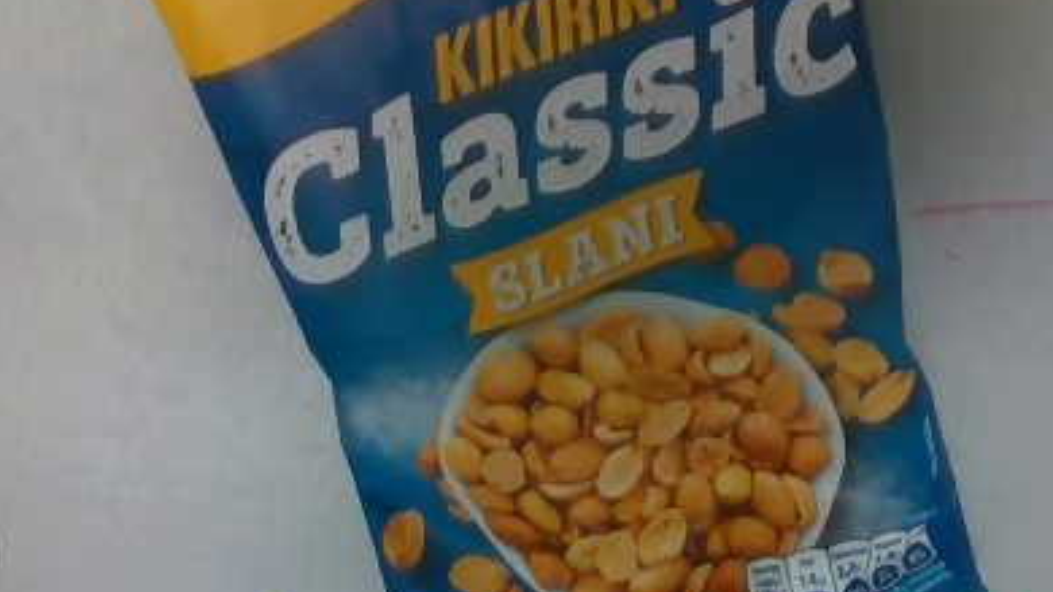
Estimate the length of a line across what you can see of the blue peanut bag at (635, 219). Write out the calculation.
Physical size ~ 10.7 cm
Opposite edges: (284, 285), (889, 172)
Size in pixels = sqrt((889 - 284)**2 + (285 - 172)**2) = 615 px
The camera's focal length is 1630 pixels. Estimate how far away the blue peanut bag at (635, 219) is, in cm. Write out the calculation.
Depth = focal length * physical size / size in pixels = 1630 * 10.7 / 615 = 28.4 cm
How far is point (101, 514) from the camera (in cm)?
32.0
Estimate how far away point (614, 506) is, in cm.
30.6
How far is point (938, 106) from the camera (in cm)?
28.9
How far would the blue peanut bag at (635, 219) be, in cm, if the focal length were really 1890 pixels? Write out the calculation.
Depth = focal length * physical size / size in pixels = 1890 * 10.7 / 615 = 32.9 cm
